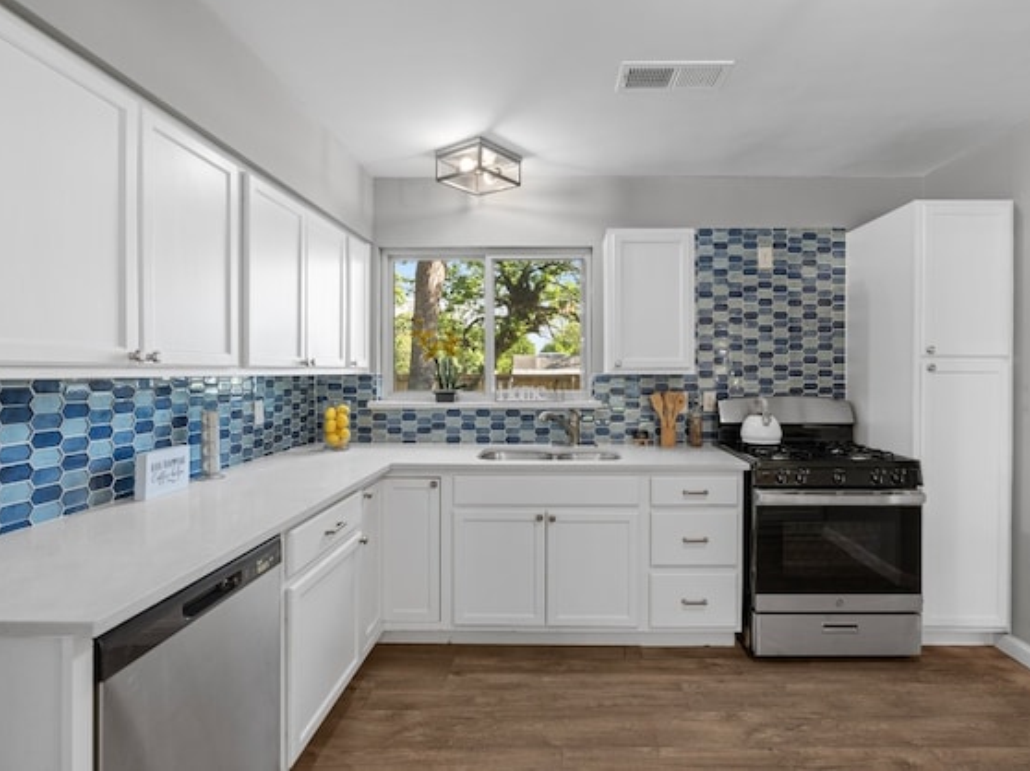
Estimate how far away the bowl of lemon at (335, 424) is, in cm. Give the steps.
Edges: (337, 404), (337, 450)
Actual size ≈ 25.1 cm
Size in the image = 450 - 404 = 46 px
Focal length ≈ 620 px
Depth = focal length * actual size / size in the image = 620 * 25.1 / 46 = 338.3 cm
